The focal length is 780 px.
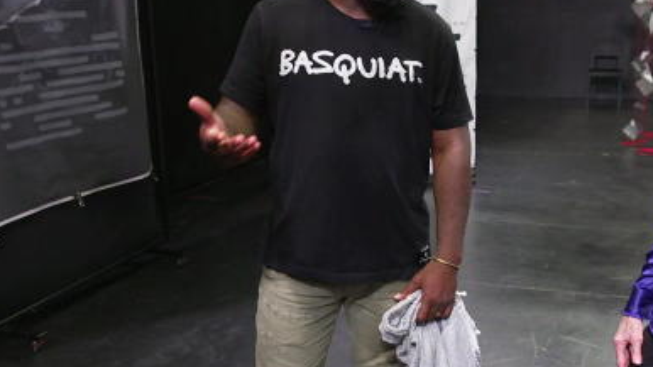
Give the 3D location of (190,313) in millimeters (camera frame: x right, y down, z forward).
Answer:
(-558, 547, 3284)

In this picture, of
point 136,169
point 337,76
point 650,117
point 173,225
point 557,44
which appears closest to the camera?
point 337,76

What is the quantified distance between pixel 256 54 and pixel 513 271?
2.51 m

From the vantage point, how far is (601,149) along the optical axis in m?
6.47

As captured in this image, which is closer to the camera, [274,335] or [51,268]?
[274,335]

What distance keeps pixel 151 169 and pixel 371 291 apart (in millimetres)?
2382

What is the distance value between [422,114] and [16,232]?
86.4 inches

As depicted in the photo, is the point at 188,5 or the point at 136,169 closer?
the point at 136,169

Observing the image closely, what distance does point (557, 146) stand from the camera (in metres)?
6.67

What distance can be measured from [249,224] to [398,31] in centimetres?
309

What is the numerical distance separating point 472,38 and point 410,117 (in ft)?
12.0

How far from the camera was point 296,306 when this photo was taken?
62.4 inches

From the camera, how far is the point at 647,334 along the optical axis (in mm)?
1469

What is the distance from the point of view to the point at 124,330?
3.13 metres

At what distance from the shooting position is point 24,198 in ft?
10.2

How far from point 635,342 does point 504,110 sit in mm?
7489

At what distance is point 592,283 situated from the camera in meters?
3.53

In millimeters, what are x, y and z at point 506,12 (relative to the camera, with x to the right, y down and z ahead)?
(2302, -2155, 9861)

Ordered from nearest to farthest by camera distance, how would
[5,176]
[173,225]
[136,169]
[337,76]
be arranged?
[337,76] < [5,176] < [136,169] < [173,225]

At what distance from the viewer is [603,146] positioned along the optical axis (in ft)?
21.7

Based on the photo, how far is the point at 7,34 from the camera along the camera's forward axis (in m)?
2.91

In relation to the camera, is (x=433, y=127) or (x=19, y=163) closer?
(x=433, y=127)

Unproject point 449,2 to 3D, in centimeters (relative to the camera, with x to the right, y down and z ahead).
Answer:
(77, -111, 485)
